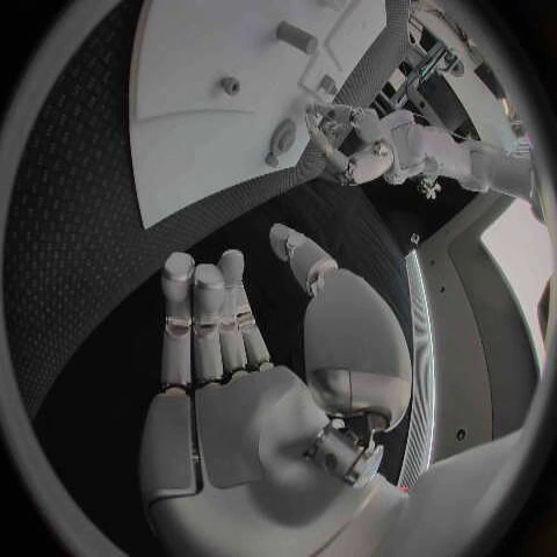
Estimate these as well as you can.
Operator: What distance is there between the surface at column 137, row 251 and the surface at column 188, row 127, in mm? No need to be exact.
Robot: approx 143 mm
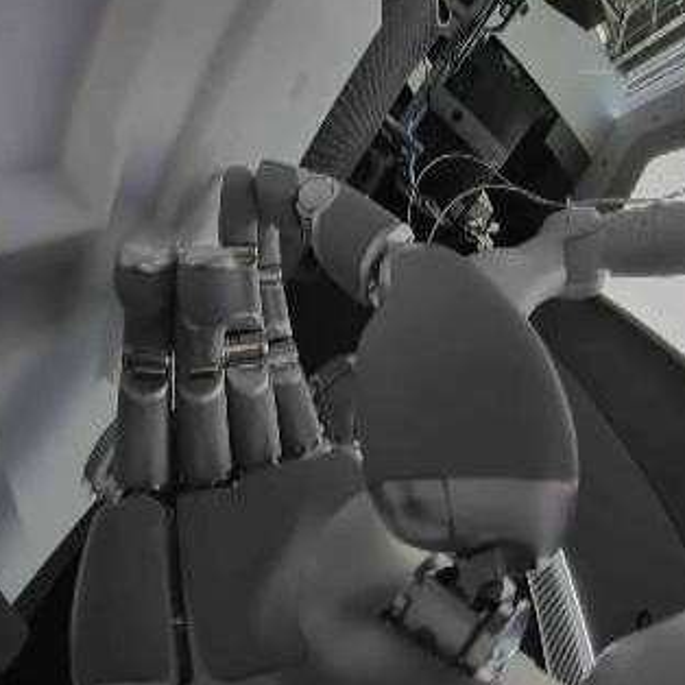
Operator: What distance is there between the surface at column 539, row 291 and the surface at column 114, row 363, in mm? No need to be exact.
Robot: approx 481 mm
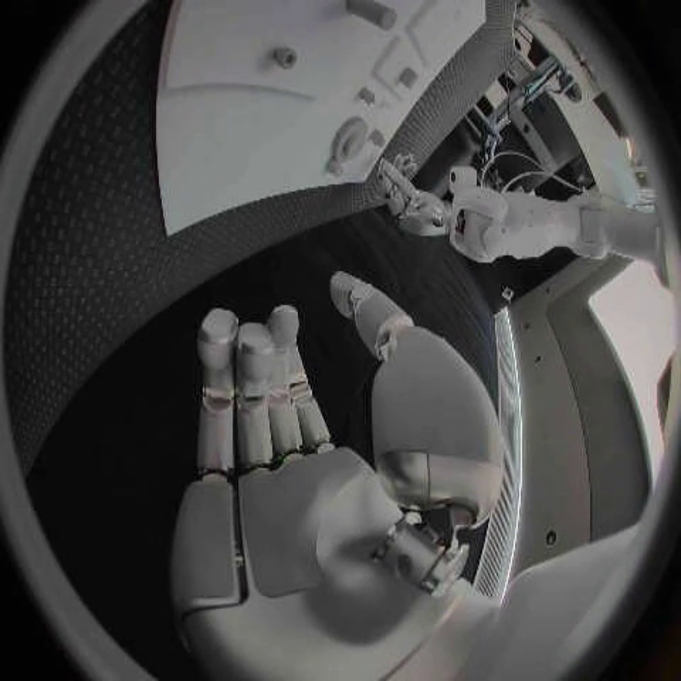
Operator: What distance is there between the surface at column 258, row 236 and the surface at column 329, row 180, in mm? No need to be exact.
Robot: approx 139 mm
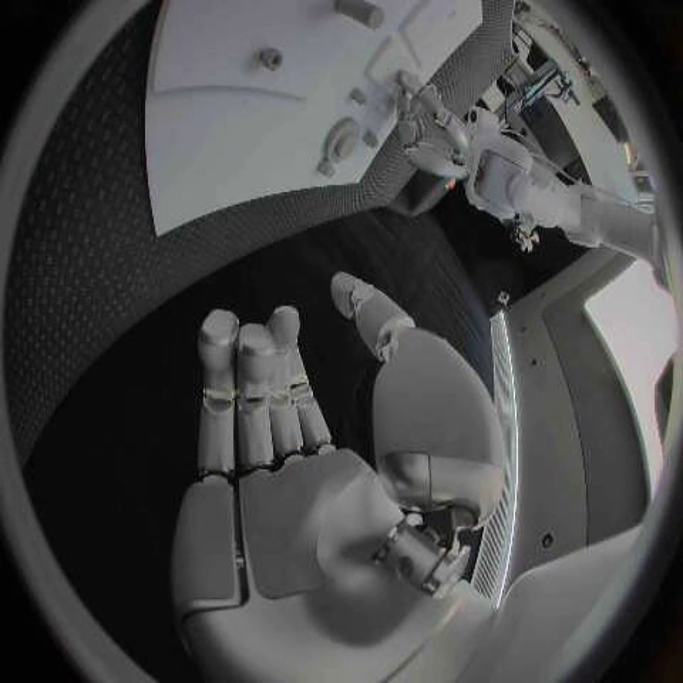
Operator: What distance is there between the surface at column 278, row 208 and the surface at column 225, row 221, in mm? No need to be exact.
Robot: approx 89 mm
